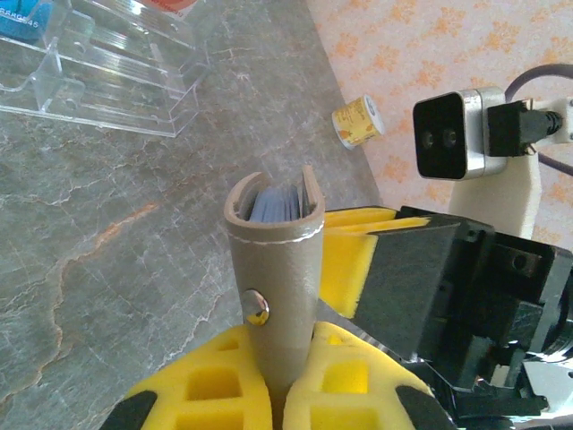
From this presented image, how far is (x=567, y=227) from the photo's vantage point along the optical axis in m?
0.561

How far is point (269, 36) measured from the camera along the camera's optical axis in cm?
50.1

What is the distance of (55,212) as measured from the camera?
18.7cm

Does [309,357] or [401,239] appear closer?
[309,357]

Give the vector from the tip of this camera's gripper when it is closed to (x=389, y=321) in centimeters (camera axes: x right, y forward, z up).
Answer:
(4.2, 4.6, -0.7)

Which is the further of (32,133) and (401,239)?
(32,133)

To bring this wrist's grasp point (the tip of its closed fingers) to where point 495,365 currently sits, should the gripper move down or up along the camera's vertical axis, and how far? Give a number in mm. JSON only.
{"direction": "down", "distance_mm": 26}

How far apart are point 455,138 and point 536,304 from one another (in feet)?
0.257

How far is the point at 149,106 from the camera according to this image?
0.878 feet

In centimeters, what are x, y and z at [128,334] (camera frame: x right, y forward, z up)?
(-8.7, 19.8, -6.7)

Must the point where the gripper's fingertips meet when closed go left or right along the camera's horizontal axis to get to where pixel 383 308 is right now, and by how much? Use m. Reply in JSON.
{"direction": "right", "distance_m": 0.039}

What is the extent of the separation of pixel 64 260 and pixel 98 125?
0.302 feet

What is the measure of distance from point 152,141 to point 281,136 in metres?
0.199

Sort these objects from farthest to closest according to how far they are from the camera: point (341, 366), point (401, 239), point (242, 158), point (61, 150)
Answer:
1. point (242, 158)
2. point (61, 150)
3. point (401, 239)
4. point (341, 366)

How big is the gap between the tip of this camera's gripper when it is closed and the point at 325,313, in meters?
0.287

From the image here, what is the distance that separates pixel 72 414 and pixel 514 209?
227 mm

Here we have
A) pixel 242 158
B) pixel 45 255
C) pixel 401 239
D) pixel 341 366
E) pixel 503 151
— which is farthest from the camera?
pixel 242 158

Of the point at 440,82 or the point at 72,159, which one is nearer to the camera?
the point at 72,159

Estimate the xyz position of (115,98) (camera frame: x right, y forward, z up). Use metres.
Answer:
(-0.116, 0.243, 0.081)

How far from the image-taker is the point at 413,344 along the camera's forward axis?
0.144 meters

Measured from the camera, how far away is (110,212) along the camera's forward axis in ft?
0.701

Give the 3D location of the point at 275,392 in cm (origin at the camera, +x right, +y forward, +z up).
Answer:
(-0.1, 6.6, -3.3)

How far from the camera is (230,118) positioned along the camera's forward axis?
0.352m

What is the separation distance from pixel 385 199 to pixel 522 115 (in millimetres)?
585

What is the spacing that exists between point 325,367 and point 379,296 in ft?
0.237

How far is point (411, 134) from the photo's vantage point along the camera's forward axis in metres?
0.688

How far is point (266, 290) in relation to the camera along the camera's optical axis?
2.40 inches
